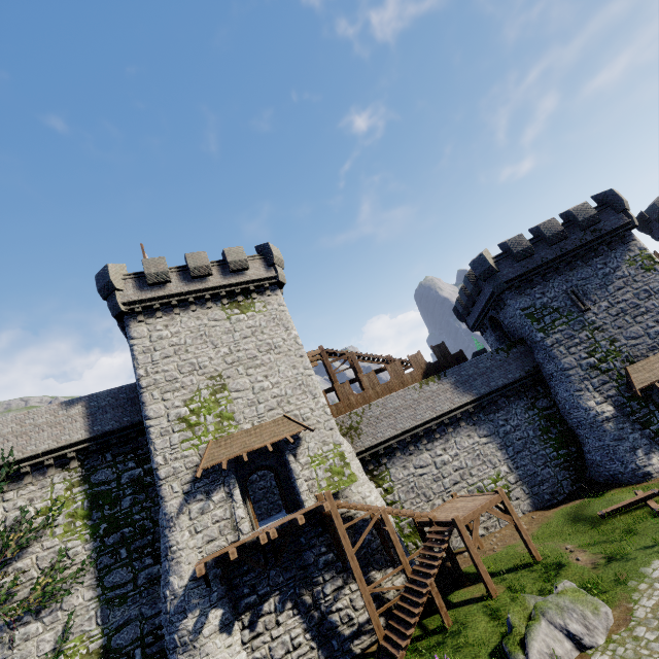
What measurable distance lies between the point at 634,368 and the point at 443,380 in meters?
11.7

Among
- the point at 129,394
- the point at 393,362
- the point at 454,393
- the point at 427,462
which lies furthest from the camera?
the point at 393,362

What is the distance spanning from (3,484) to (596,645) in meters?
25.5

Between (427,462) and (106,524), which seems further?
(427,462)

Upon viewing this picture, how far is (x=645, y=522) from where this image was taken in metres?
15.0

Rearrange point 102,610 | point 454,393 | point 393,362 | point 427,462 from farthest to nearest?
point 393,362 → point 454,393 → point 427,462 → point 102,610

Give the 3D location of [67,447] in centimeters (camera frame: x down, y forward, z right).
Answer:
(645, 1803, -1434)

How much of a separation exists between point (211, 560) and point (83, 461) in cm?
926

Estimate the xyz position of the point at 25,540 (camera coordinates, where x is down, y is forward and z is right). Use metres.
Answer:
(10.16, 15.89, -14.67)

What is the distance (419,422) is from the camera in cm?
2225

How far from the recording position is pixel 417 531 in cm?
2017

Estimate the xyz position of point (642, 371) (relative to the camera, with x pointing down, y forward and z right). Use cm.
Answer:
(262, 2072, 1965)

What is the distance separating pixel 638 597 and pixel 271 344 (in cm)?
1920

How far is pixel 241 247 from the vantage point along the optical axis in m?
23.2

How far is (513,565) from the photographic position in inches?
624

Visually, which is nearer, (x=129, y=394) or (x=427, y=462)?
(x=129, y=394)

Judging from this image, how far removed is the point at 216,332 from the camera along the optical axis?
20781 millimetres

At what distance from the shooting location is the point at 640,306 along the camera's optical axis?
22.2m

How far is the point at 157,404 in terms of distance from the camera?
17.9 meters

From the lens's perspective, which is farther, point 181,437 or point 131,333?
point 131,333

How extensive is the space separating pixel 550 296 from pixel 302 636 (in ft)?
82.5

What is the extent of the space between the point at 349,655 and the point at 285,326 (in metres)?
16.8

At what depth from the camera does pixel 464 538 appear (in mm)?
14805
